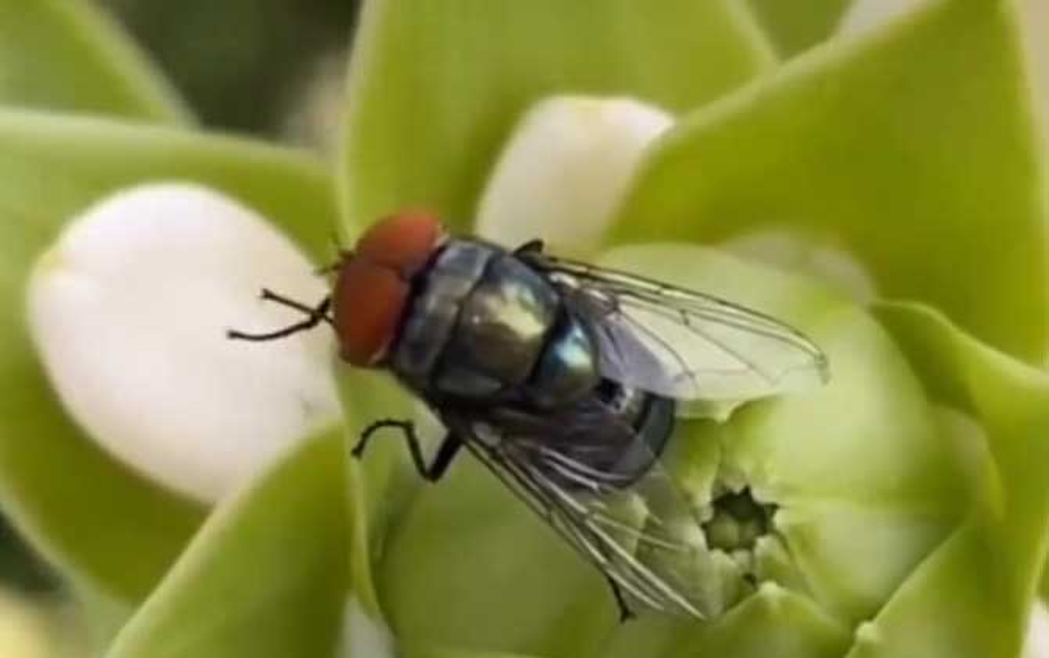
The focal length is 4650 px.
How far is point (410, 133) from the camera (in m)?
0.12
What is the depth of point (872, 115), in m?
0.12
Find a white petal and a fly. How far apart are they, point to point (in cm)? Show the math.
White petal: pixel (176, 340), depth ≈ 12.4 cm
Fly: pixel (558, 381), depth ≈ 11.9 cm
Difference across the image ≈ 1.0 cm
Depth difference = 12.4 − 11.9 = 0.5 cm
Distance = √(difference across the image² + depth difference²) = √(1.0² + 0.5²) = 1.1 cm
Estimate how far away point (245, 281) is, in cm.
12.5
